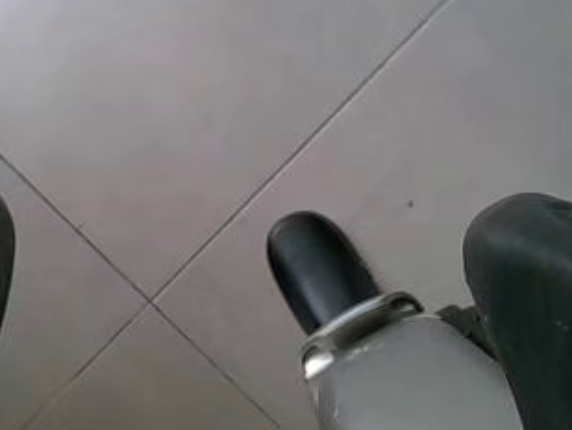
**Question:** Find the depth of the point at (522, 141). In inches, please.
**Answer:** about 25.8 inches

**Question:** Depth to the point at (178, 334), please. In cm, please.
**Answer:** about 69.5 centimeters

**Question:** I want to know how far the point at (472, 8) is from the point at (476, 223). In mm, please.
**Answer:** about 572 millimeters

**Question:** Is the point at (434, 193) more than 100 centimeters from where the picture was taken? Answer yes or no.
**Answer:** no

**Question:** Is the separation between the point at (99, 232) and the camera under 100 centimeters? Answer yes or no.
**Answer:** yes

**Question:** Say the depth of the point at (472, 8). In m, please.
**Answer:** about 0.639 meters

